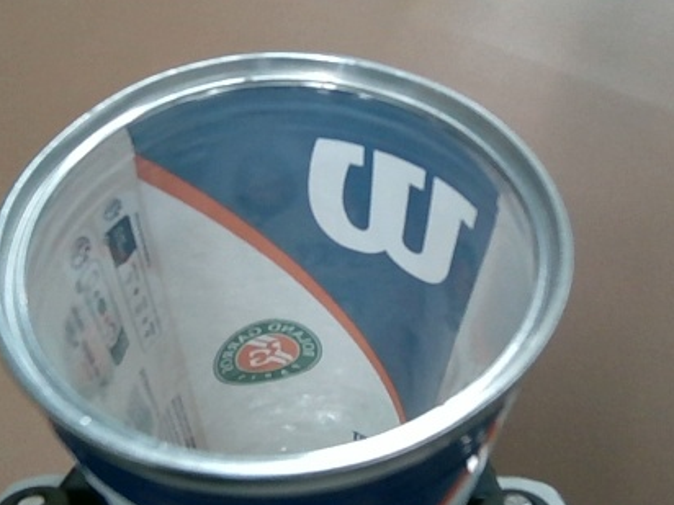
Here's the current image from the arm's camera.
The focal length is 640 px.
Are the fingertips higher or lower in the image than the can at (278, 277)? Lower
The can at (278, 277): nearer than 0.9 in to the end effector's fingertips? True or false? False
